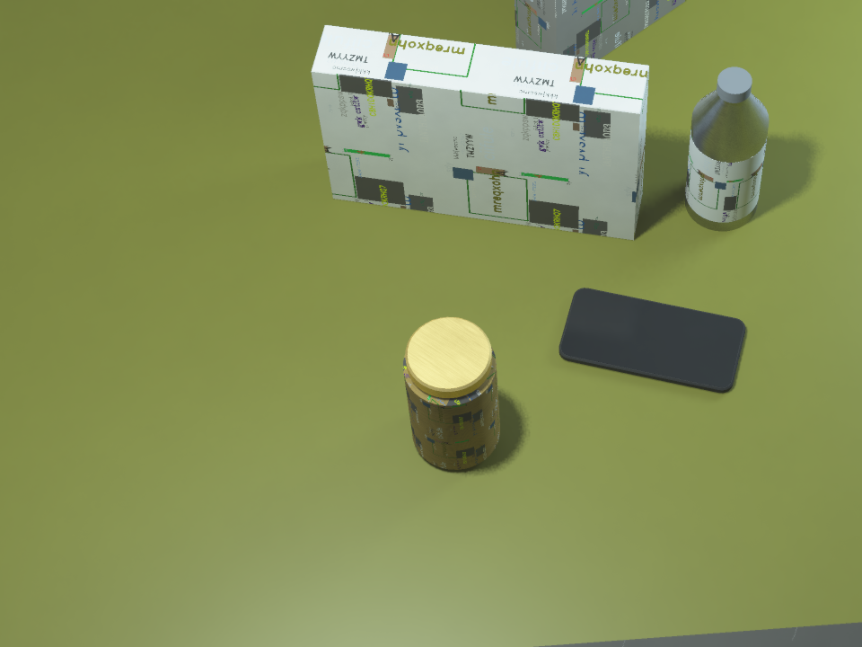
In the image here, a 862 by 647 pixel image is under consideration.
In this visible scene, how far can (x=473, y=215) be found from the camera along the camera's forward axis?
1.928m

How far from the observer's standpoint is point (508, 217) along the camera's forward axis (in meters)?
1.918

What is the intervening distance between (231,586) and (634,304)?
450mm

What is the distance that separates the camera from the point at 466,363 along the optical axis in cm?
168.5

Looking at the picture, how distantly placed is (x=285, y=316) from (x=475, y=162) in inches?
8.99

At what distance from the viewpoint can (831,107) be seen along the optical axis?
1976 mm

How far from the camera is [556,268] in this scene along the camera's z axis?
6.228 feet

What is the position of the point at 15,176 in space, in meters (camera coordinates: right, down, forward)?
(-0.408, -0.144, 1.990)

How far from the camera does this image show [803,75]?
6.558ft

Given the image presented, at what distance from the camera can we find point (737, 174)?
1.831 m

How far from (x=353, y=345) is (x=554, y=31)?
360mm

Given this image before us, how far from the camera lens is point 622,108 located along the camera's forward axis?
174.4 cm

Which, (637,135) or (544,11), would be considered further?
(544,11)

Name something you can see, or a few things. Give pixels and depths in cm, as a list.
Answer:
- bottle (726, 154): 180.4 cm
- phone (653, 340): 184.2 cm

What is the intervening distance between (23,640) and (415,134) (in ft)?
1.849

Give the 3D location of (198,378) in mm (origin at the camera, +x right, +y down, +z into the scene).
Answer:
(-213, 51, 1859)

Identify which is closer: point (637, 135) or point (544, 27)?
point (637, 135)

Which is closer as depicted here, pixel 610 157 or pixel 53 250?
pixel 610 157
